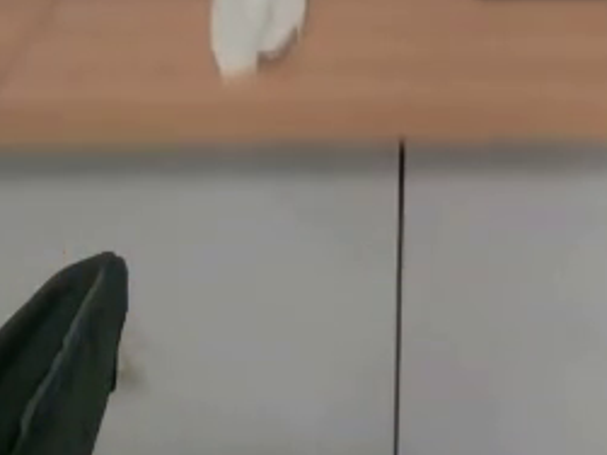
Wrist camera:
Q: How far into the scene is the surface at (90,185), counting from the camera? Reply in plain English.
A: From the viewpoint of this photo, the surface at (90,185) is 342 mm away.
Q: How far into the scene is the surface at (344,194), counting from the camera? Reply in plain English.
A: From the viewpoint of this photo, the surface at (344,194) is 338 mm away.
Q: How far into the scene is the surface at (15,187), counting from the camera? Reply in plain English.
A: From the viewpoint of this photo, the surface at (15,187) is 346 mm away.
